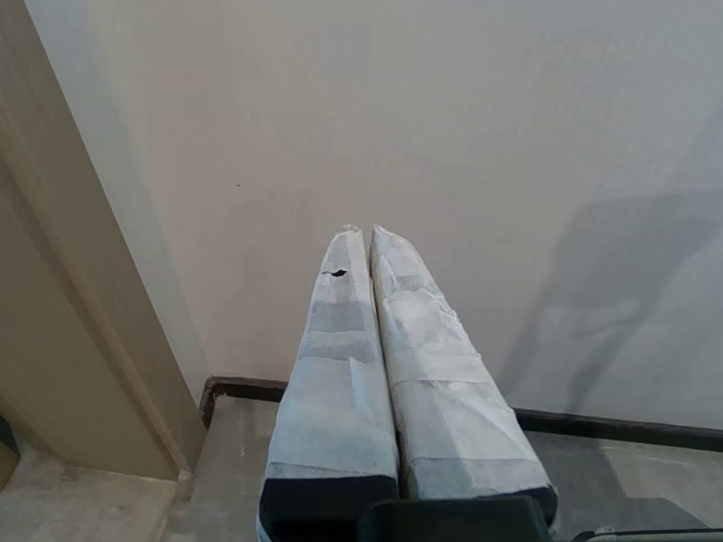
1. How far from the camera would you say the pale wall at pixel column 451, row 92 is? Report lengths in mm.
467
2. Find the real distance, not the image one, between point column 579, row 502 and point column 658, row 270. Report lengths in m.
0.385
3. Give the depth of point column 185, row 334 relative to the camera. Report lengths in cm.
73.9
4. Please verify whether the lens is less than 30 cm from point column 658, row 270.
No.
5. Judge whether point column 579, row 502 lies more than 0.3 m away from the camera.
Yes.
